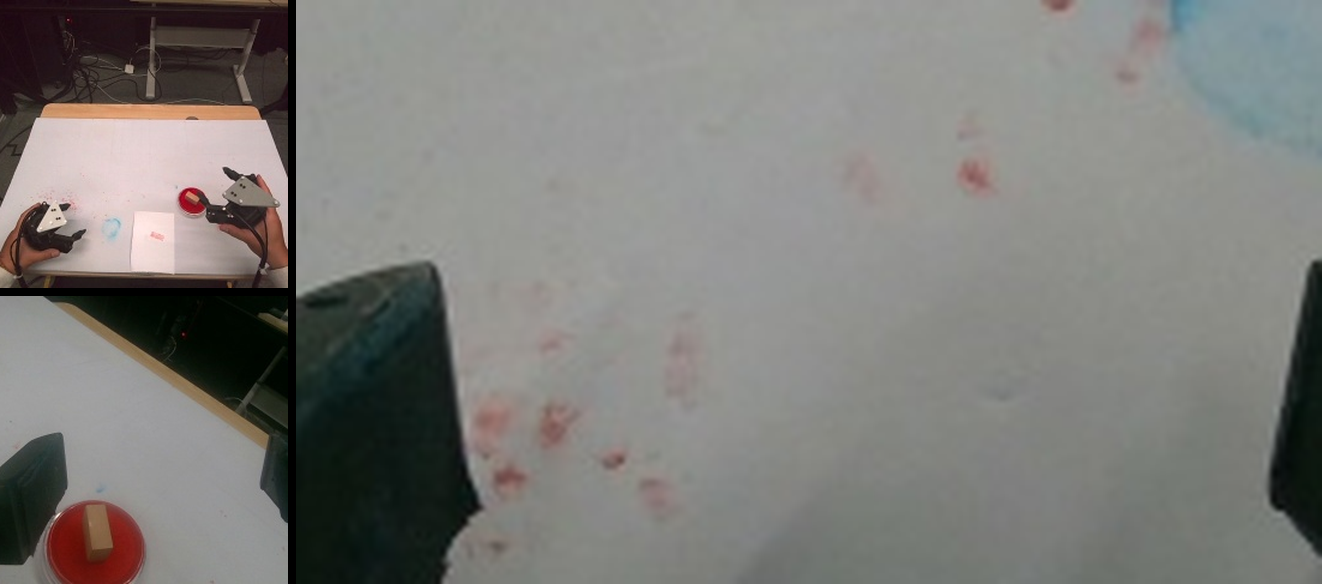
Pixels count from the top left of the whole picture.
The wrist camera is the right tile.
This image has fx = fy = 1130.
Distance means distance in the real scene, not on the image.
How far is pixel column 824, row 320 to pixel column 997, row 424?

roughly 1.0 in

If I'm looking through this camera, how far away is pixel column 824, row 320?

roughly 5.3 in

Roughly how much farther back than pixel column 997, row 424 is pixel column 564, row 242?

roughly 0.9 in

